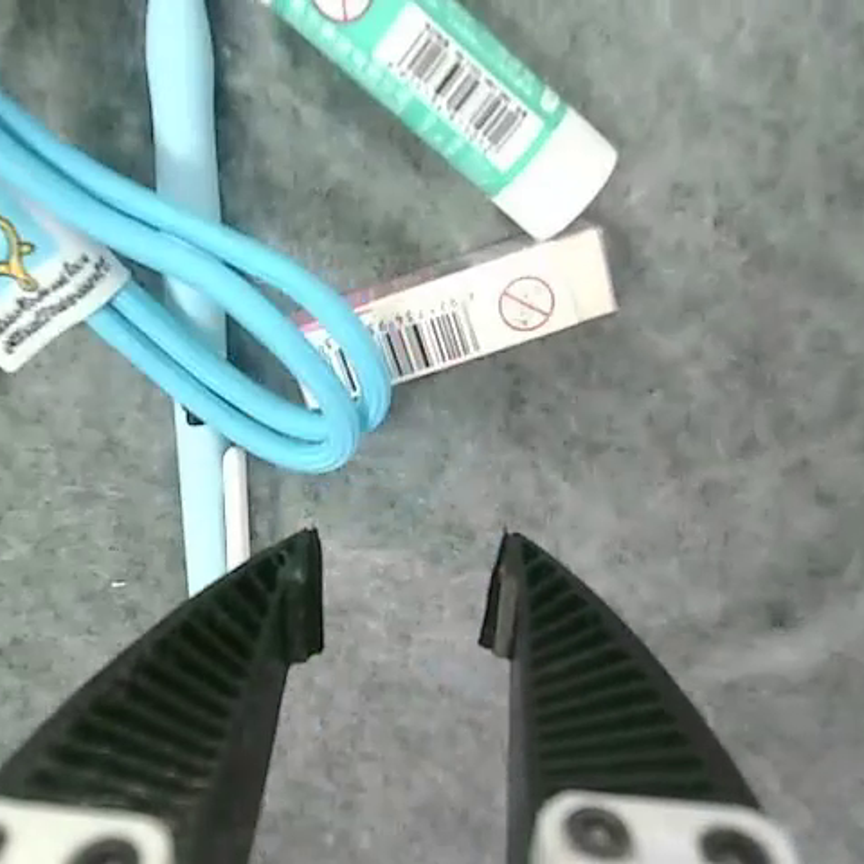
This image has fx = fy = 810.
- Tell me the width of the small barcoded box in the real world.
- Approx. 2 cm.
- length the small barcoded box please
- Approx. 4 cm.
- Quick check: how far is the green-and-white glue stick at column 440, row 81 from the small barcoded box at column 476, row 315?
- Approx. 4 cm.
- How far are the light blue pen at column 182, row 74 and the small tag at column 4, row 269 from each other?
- Approx. 4 cm.
